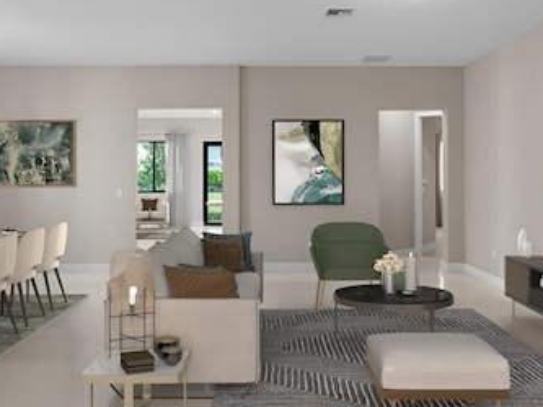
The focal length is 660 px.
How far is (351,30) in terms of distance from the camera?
23.5ft

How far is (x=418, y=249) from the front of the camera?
1188 centimetres

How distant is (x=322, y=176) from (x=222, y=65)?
6.87ft

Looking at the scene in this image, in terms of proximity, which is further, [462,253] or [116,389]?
[462,253]

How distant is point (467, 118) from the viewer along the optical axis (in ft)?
30.7

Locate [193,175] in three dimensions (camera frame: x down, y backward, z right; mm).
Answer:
(-705, -16326, -1922)

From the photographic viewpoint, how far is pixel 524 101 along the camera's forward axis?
7274mm

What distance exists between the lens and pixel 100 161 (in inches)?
366

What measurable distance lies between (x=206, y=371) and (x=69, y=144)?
19.9 feet

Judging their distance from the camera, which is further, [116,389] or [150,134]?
[150,134]

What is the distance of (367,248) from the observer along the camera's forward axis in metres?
6.93

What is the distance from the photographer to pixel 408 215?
12.2 metres

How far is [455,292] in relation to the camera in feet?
25.9

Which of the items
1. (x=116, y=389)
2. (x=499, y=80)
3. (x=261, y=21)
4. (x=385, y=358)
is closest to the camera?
(x=385, y=358)

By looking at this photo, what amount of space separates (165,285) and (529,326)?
3.60 meters

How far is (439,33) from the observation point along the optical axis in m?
7.32

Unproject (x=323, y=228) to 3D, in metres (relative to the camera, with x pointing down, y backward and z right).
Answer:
(0.29, -7.54, 0.59)

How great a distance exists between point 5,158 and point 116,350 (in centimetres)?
610

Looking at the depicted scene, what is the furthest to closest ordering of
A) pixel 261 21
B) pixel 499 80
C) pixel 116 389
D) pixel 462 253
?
pixel 462 253 → pixel 499 80 → pixel 261 21 → pixel 116 389

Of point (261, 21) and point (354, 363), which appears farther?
point (261, 21)

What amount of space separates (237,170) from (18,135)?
10.2ft

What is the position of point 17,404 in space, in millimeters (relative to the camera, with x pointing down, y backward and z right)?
(1217, -4052, -1539)

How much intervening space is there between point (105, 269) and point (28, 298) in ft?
6.69
